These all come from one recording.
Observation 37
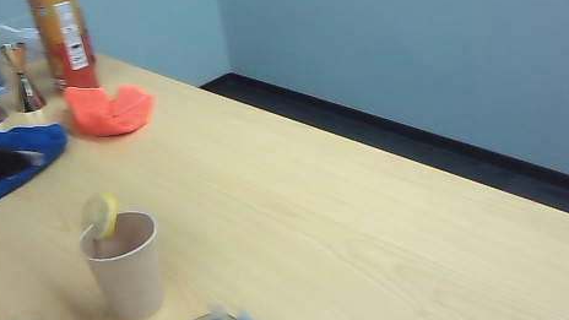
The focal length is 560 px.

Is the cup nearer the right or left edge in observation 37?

Left

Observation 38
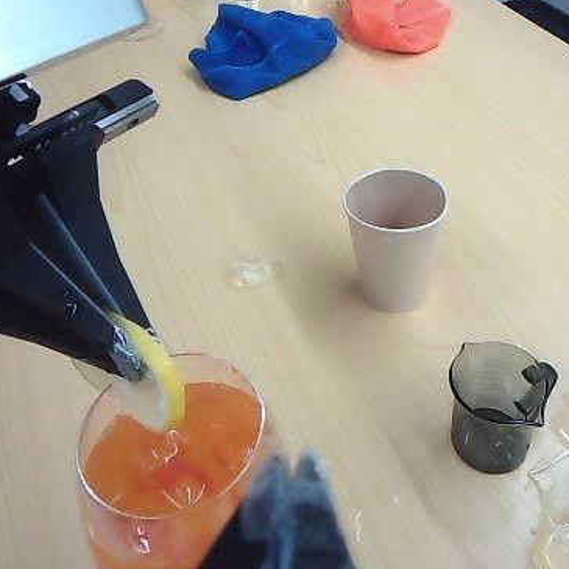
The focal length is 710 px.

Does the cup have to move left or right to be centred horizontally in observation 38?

Left

